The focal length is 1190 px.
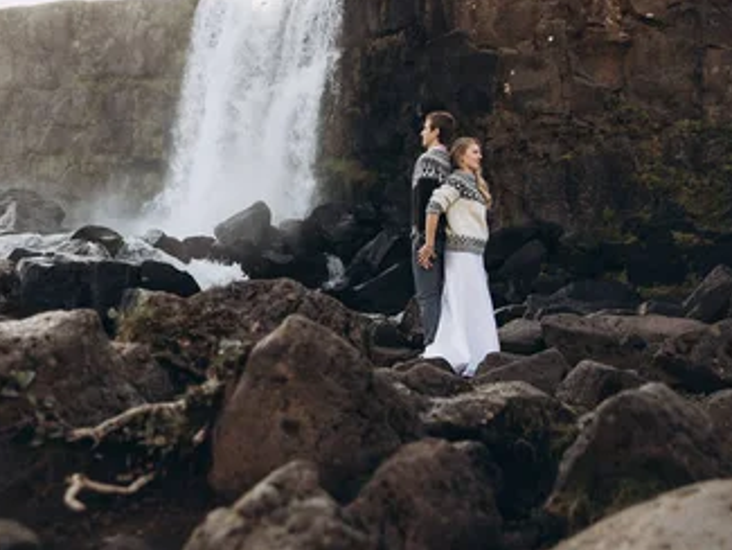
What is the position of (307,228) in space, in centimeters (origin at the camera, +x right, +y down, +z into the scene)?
(-131, -103, 2667)

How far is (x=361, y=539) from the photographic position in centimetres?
360

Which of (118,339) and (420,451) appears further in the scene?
(118,339)

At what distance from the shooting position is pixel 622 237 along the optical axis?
25.3 meters

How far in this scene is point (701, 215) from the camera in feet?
82.4

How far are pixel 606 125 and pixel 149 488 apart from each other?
73.5 feet

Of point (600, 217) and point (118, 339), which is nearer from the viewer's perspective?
point (118, 339)

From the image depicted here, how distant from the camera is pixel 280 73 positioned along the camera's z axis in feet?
110

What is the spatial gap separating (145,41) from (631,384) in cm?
3904

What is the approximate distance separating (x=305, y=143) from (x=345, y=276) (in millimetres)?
9135

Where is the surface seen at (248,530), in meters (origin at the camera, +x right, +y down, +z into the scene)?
(-0.37, 0.81, 3.72)

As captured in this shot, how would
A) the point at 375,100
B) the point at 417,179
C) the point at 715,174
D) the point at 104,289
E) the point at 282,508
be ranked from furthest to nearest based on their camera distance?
the point at 375,100 > the point at 715,174 > the point at 104,289 > the point at 417,179 > the point at 282,508

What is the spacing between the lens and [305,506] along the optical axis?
12.1ft

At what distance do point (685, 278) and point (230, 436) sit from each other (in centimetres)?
2013

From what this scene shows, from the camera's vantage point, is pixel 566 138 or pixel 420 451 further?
pixel 566 138

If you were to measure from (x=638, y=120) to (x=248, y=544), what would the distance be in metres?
23.3

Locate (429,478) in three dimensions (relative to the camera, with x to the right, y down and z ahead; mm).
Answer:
(232, 753, 4411)

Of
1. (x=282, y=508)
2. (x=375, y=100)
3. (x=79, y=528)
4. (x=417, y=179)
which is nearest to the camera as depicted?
(x=282, y=508)

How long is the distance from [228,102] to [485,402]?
102 ft

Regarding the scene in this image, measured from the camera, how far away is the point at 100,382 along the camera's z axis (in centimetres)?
508

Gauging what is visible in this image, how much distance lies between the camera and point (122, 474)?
474cm

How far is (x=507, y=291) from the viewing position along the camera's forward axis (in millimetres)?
22945

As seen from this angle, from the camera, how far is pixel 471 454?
5026 mm
